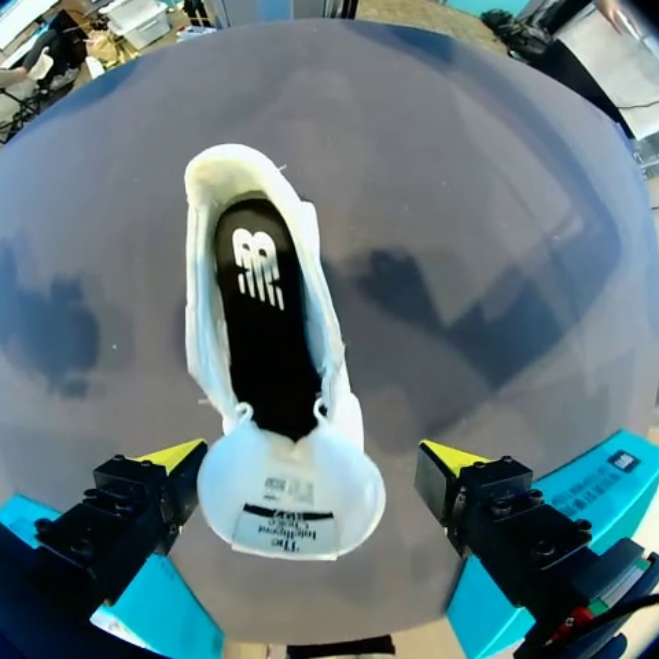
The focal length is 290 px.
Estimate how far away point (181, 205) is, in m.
0.23
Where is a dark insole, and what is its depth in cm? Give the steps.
Location: (254, 309)
Edges: (226, 328), (303, 314)
Apparent size = sqrt((303 - 226)^2 + (328 - 314)^2) = 78 px
Physical size: about 5.5 cm
Distance = focal length * physical size / apparent size = 290 * 5.5 / 78 = 20.4 cm
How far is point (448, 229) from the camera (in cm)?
23.6
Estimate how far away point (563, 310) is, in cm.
24.9
